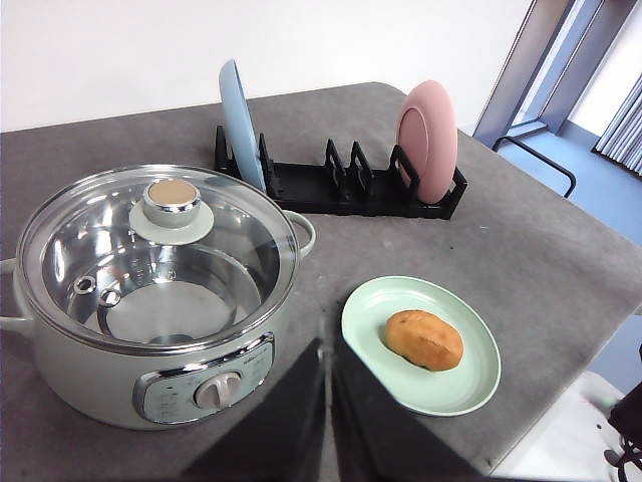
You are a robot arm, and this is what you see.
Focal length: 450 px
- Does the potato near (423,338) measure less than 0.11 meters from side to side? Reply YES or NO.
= YES
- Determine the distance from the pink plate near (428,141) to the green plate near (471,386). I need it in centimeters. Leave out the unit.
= 36.0
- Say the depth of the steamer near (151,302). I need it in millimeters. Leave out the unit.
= 514
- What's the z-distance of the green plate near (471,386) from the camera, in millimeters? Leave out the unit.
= 555
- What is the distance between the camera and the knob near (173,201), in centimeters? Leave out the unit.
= 38.4
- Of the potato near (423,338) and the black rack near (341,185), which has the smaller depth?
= potato
